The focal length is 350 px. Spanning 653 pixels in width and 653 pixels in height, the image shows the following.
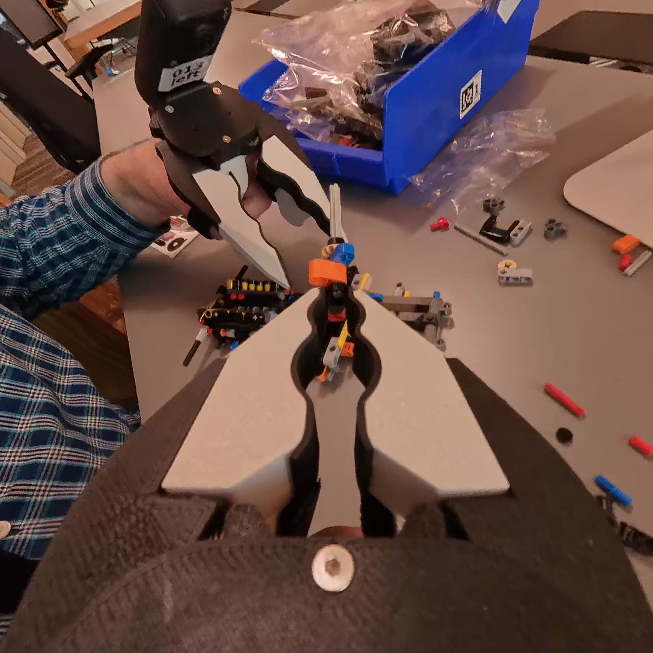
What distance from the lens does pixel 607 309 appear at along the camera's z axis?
0.223 metres

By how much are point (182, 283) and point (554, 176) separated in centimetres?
38.0

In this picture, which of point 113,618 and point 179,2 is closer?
point 113,618

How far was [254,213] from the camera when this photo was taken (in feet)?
1.059

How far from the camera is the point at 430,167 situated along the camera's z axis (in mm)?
363

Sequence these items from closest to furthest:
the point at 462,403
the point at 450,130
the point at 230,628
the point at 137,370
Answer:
the point at 230,628, the point at 462,403, the point at 137,370, the point at 450,130

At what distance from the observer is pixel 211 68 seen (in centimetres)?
89.1

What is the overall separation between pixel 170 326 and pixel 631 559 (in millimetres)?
371

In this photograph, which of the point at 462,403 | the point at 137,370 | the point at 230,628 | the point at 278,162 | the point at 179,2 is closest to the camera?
the point at 230,628

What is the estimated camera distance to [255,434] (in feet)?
0.243

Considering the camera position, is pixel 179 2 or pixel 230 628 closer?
pixel 230 628

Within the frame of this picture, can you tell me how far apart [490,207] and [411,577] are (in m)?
0.312

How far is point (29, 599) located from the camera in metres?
0.052

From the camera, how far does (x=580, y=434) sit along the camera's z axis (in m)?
0.189

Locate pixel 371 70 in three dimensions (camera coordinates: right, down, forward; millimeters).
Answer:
(40, -225, 306)

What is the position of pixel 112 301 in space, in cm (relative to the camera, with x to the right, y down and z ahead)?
(-41.4, -4.9, 69.7)

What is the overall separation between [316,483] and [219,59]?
1088 millimetres

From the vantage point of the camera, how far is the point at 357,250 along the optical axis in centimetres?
33.3

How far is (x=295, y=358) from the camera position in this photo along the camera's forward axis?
94 millimetres

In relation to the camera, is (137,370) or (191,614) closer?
(191,614)

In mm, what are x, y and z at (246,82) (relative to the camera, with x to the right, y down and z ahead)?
(-89, -273, 395)

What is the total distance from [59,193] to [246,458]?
1.324 feet

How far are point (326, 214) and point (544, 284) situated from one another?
16.8 centimetres
